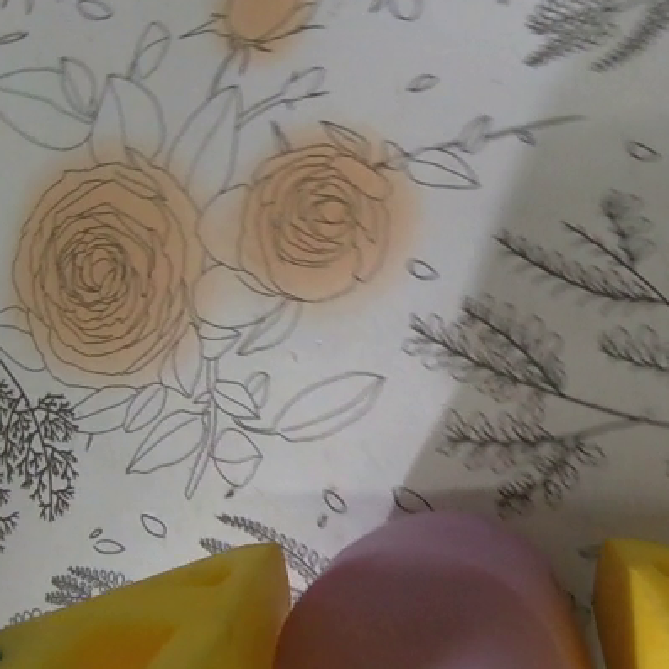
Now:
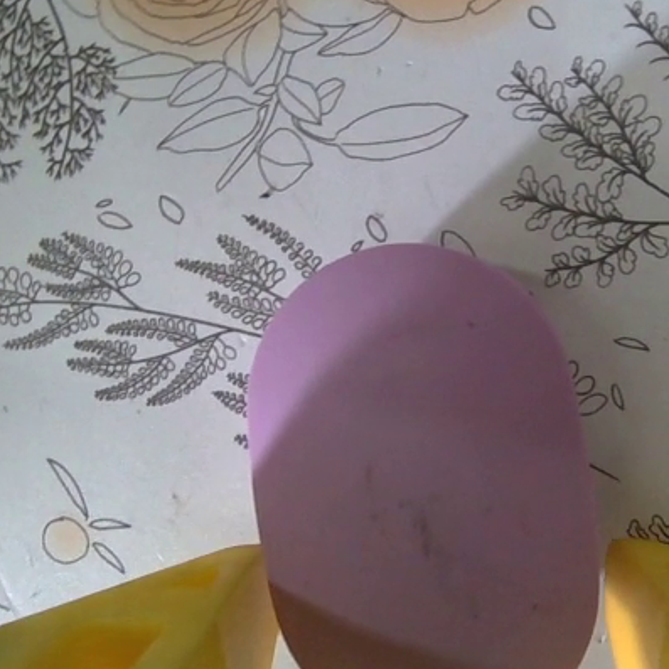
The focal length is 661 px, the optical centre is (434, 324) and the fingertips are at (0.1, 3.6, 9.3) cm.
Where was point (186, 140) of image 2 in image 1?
[148, 460]
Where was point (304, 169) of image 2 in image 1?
[256, 462]
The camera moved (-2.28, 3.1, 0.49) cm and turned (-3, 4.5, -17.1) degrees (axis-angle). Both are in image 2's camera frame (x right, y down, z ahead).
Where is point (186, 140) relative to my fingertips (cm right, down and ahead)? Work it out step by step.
Same point in image 1: (148, 460)
Lens distortion: small
Corrected for the turn = (148, 460) rotated by (3, -4.5, 17.1) degrees = (63, 329)
Parallax in y = 329 − 140 = 189 px
Pixels from centre = 329 − 324 = 5 px
Depth = (focal length × move down − pixels from centre × move ahead) / parallax = (661 × 3.1 − 5 × 0.49) / 189 = (2049.1 − 2.45) / 189 = 2046.65 / 189 = 10.8 cm
Right of the camera = (x − centre x) × depth / focal length = (186 − 434) × 10.8 / 661 = -4.1 cm
Down from the camera = (y − centre y) × depth / focal length = (140 − 324) × 10.8 / 661 = -3.0 cm
From the fingertips = (right, down, depth) − fingertips = (-4.1, -3.0, 10.8) − (0.1, 3.6, 9.3) = (-4.2, -6.6, 1.5) cm
If I closed now, would that point be between the fingertips? no
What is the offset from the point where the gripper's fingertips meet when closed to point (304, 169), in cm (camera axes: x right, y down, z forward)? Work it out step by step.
Same point in image 1: (256, 462)
Lens distortion: small
Corrected for the turn = (256, 462) rotated by (3, -4.5, 17.1) degrees = (173, 363)
Parallax in y = 363 − 169 = 194 px
Pixels from centre = 363 − 324 = 39 px
Depth = (focal length × move down − pixels from centre × move ahead) / parallax = (661 × 3.1 − 39 × 0.49) / 194 = (2049.1 − 19.11) / 194 = 2029.99 / 194 = 10.5 cm
Right of the camera = (x − centre x) × depth / focal length = (304 − 434) × 10.5 / 661 = -2.1 cm
Down from the camera = (y − centre y) × depth / focal length = (169 − 324) × 10.5 / 661 = -2.5 cm
From the fingertips = (right, down, depth) − fingertips = (-2.1, -2.5, 10.5) − (0.1, 3.6, 9.3) = (-2.2, -6.1, 1.2) cm
If I closed now, would that point be between the fingertips? no
